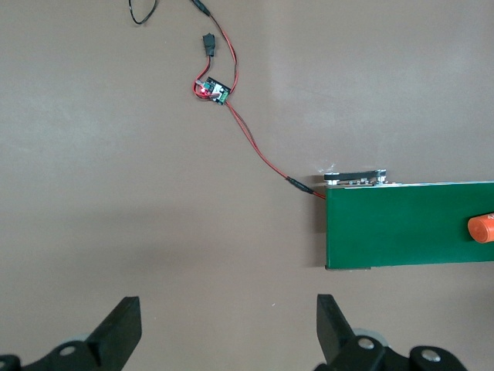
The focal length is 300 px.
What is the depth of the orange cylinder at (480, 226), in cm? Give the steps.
Actual span ≈ 4.5 cm
Endpoints: (480, 216), (480, 242)
Span in pixels = 242 - 216 = 26 px
Distance = focal length * actual span / span in pixels = 300 * 4.5 / 26 = 51.9 cm
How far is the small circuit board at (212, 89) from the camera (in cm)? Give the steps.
Actual span ≈ 4.9 cm
Endpoints: (204, 84), (226, 97)
Span in pixels = sqrt((226 - 204)^2 + (97 - 84)^2) = 26 px
Distance = focal length * actual span / span in pixels = 300 * 4.9 / 26 = 56.5 cm
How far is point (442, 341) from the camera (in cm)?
64.5
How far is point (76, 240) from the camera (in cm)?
60.6
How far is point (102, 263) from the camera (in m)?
0.613
